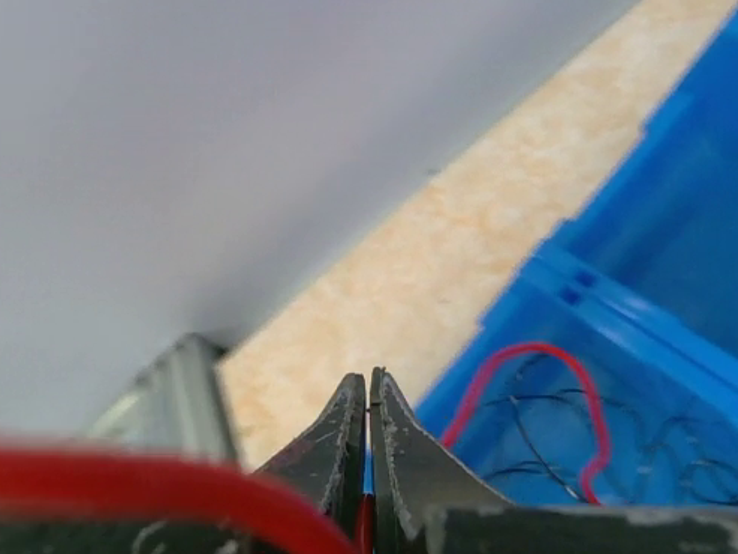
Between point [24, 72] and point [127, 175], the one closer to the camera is point [24, 72].
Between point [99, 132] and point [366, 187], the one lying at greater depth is point [366, 187].
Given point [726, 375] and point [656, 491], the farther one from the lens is point [656, 491].
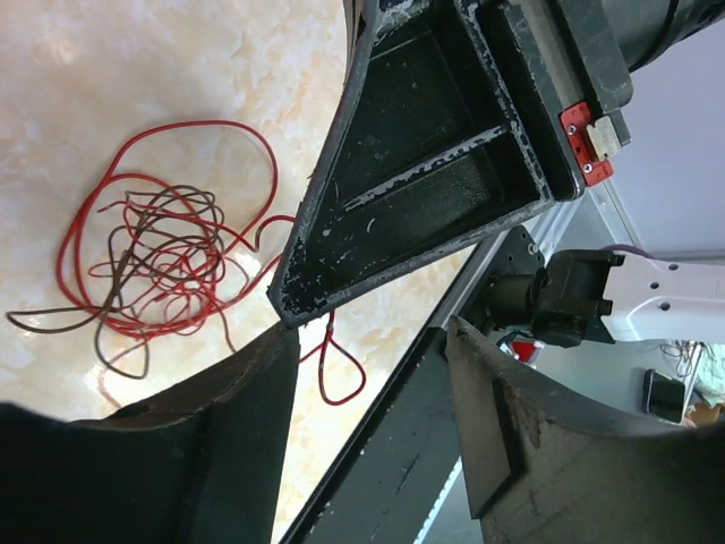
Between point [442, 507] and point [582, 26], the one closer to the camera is point [582, 26].
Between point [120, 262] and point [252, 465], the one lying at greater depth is point [120, 262].
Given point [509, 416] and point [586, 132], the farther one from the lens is point [586, 132].
